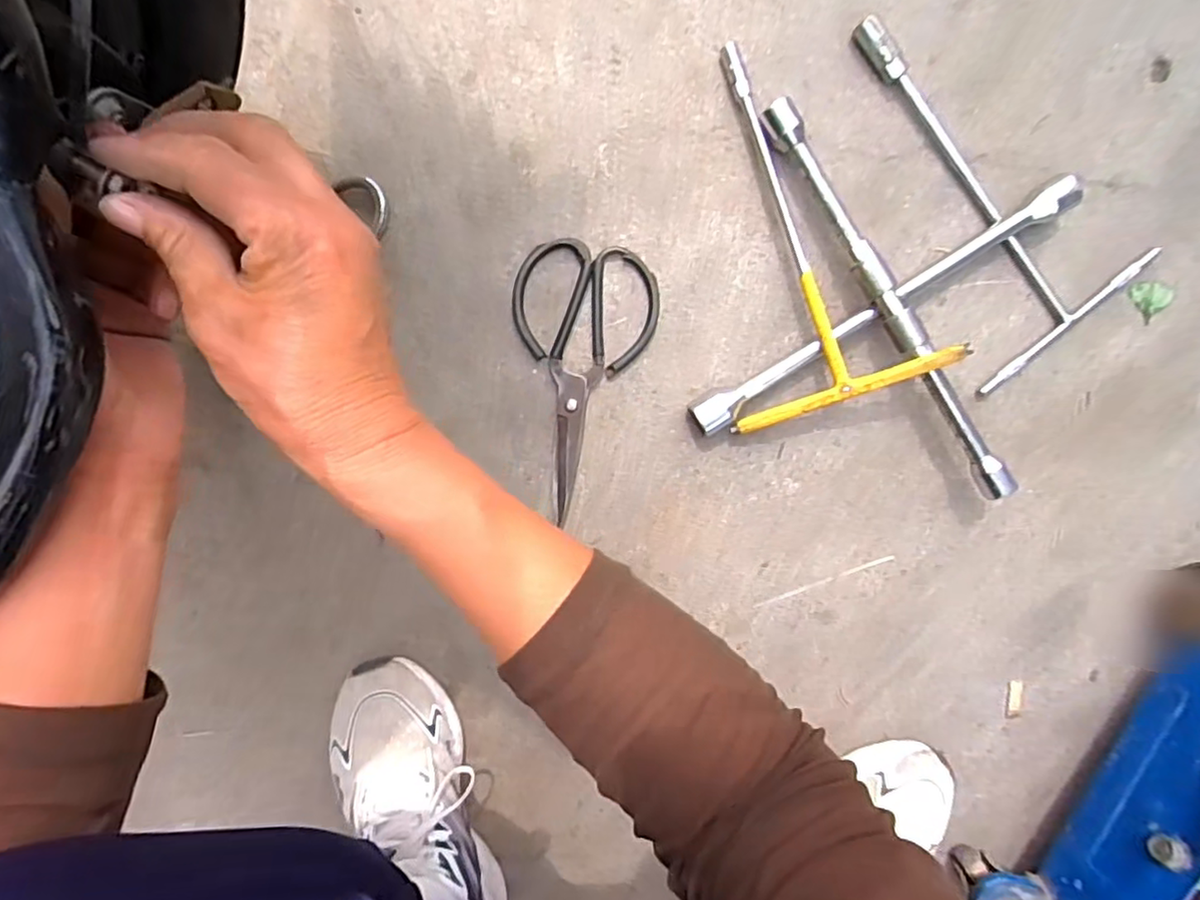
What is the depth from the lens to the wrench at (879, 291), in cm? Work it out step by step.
Edges: (788, 97), (711, 434)
Actual span across the line of sight ≈ 26.8 cm
Span in the image = √((788 - 711)² + (434 - 97)²) = 346 px
Focal length ≈ 630 px
Depth = focal length · actual span / span in the image = 630 · 26.8 / 346 = 48.8 cm
